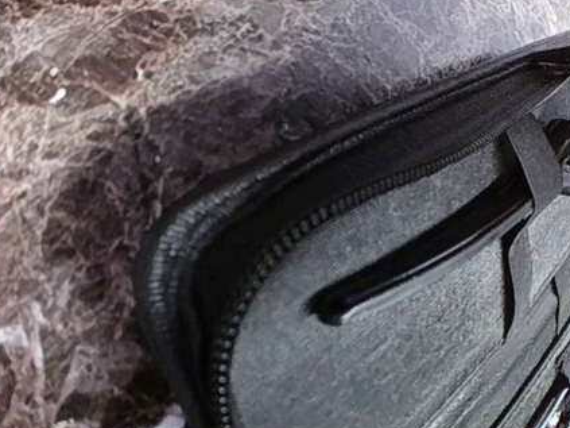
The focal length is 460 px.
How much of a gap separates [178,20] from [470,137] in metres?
0.068

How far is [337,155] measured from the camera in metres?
0.091

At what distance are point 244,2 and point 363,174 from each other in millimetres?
51

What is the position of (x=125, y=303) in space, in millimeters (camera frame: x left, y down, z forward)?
(30, 17, 83)

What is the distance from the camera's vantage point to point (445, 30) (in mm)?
145

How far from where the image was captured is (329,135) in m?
0.093

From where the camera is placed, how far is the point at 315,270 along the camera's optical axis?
0.088 metres

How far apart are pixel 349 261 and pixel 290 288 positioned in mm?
14

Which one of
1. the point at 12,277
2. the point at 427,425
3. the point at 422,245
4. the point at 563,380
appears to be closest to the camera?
the point at 12,277

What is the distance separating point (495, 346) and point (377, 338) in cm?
6.1

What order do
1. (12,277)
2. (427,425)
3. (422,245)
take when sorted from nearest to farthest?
(12,277) < (422,245) < (427,425)

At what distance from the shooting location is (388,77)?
0.414 ft

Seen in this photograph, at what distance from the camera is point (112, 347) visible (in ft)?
0.266

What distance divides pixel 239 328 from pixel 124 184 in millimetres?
35

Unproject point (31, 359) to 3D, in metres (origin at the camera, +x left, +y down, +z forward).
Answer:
(0.046, 0.026, 0.072)

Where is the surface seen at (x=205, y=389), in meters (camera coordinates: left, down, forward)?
(0.014, 0.031, 0.078)

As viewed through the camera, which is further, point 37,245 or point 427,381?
point 427,381

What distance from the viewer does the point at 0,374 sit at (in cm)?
6.8

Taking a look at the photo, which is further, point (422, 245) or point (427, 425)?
point (427, 425)

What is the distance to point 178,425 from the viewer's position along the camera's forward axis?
87mm

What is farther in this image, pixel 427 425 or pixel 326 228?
pixel 427 425

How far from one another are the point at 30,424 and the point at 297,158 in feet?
0.236

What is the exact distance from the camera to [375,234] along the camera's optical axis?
0.306 feet
